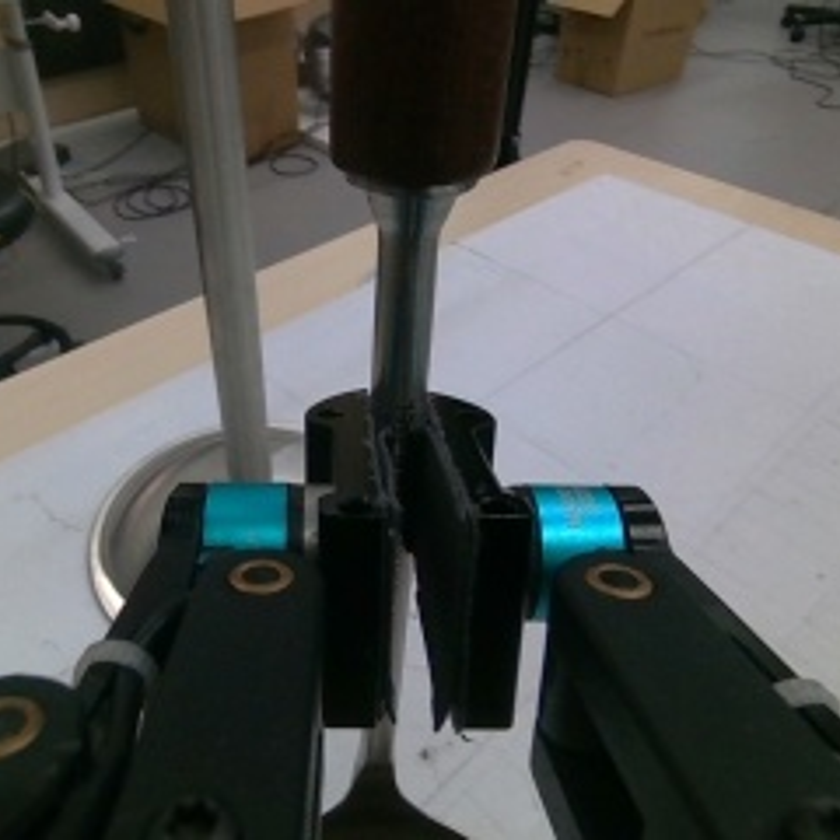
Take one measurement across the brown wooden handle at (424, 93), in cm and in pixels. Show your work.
Actual size ≈ 1.9 cm
Endpoints: (335, 91), (503, 95)
Size in the image = √((503 − 335)² + (95 − 91)²) = 168 px
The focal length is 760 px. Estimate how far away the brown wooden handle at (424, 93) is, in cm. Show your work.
Distance from the camera = focal length × actual size ÷ size in the image = 760 × 1.9 ÷ 168 = 8.6 cm
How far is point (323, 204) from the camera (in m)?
2.071
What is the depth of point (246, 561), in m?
0.073
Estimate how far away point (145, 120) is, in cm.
254.6
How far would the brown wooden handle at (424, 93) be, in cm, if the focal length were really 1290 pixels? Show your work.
Distance from the camera = focal length × actual size ÷ size in the image = 1290 × 1.9 ÷ 168 = 14.6 cm
